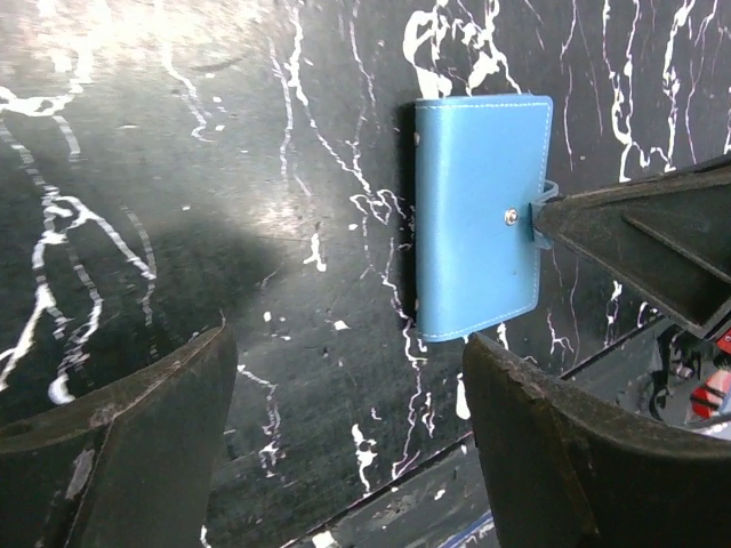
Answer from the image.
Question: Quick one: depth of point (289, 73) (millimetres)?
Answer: 177 millimetres

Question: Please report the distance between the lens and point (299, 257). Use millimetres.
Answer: 196 millimetres

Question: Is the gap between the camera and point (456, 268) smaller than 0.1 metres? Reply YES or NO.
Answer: NO

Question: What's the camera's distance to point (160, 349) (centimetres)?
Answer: 17.4 centimetres

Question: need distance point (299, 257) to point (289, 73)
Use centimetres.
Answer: 6.8 centimetres

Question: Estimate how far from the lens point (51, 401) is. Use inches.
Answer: 6.3 inches

